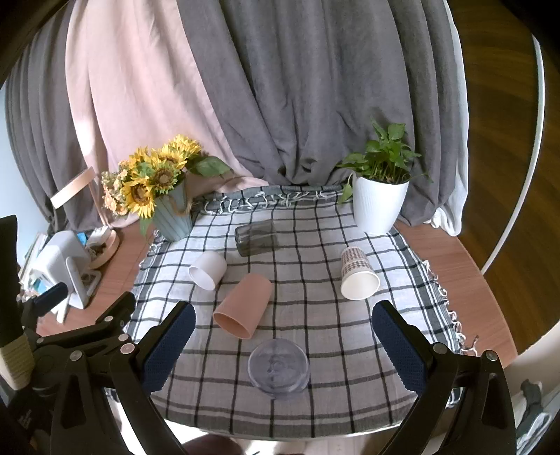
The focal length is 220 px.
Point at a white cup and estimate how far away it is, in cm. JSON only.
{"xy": [207, 271], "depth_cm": 39.9}
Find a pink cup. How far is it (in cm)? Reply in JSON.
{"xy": [238, 315], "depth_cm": 31.3}
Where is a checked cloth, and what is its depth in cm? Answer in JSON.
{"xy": [356, 392], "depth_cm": 25.5}
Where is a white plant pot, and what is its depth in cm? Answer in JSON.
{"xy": [378, 203], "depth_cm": 44.9}
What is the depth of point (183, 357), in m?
0.317
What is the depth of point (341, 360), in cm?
30.1
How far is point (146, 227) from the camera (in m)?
0.416
